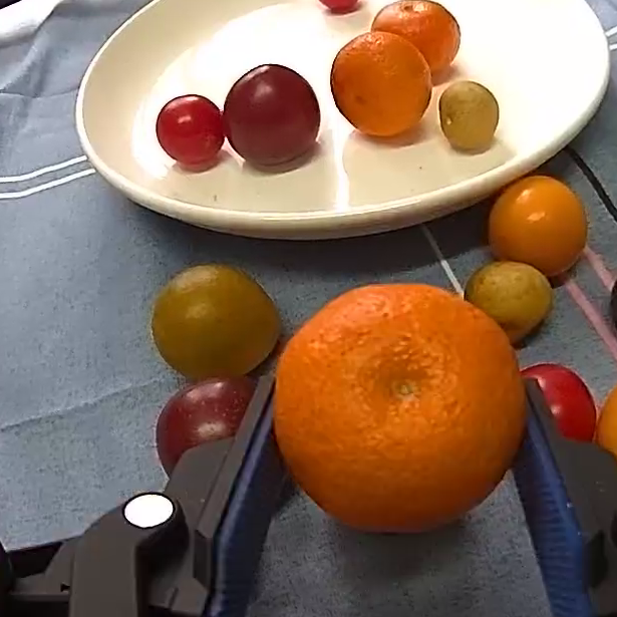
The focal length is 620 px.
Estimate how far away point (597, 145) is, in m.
0.254
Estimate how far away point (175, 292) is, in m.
0.183
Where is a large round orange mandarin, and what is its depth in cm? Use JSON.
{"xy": [396, 399], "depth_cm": 9.3}
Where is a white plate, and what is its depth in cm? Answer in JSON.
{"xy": [531, 37], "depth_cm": 30.6}
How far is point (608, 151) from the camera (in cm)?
25.1
